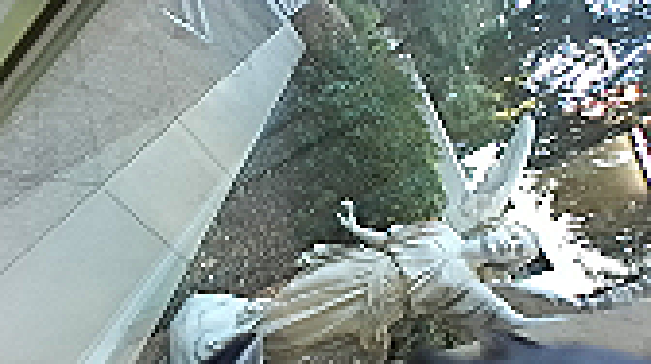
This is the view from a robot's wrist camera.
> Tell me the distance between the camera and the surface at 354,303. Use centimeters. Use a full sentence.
The image puts the surface at 354,303 at a depth of 118.2 centimeters.
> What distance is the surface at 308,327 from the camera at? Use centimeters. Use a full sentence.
The distance between the lens and the surface at 308,327 is 121.2 centimeters.
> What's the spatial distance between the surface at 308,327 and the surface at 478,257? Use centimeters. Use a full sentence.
distance from the surface at 308,327 to the surface at 478,257 is roughly 63.3 centimeters
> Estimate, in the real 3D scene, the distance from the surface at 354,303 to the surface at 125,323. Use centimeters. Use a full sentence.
The Euclidean distance from the surface at 354,303 to the surface at 125,323 measures 82.3 centimeters.
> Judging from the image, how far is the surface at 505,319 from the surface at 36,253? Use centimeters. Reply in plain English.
Straight-line distance, the surface at 505,319 to the surface at 36,253: 147.2 centimeters.
